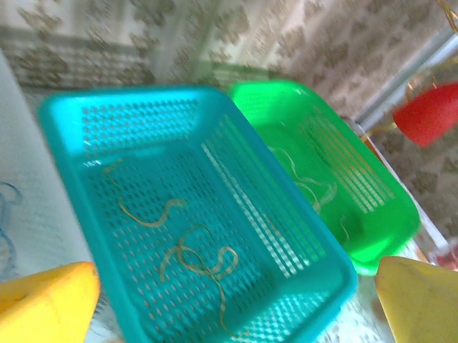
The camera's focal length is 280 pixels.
How far back from the lens is the teal basket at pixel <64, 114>? In centimetres, please. Return JSON.

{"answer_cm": 31}

Relative to the gripper, is the teal basket on the left? Return JSON.

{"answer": true}

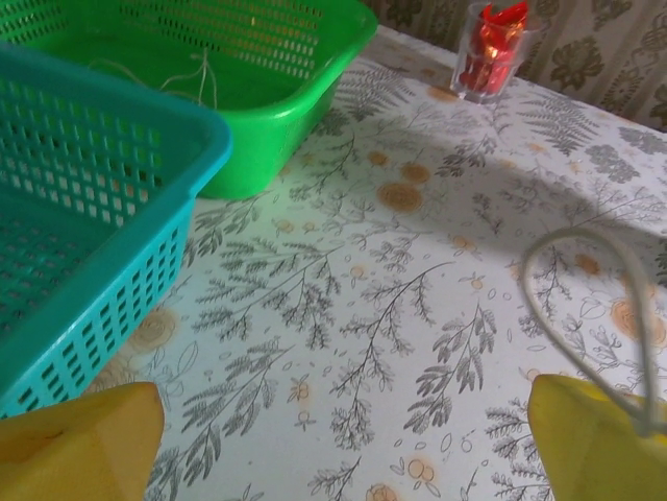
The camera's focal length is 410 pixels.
How far back from the lens is the teal basket at pixel <104, 251>? In centimetres, please. Return JSON.

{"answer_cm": 15}

Relative to the gripper, is the teal basket at pixel <104, 251> on the left? Return JSON.

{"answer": true}

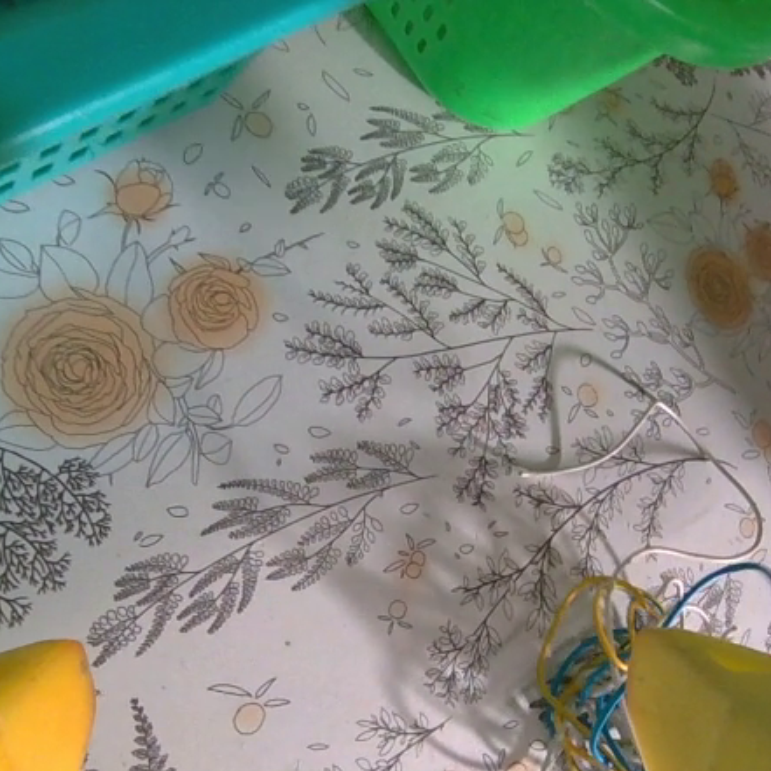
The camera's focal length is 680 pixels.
How far back from the lens is the green basket at pixel <570, 55>? In centimetres, please. Return JSON.

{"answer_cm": 20}

Relative to the gripper, is the green basket at pixel <570, 55> on the left? Return JSON.

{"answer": false}

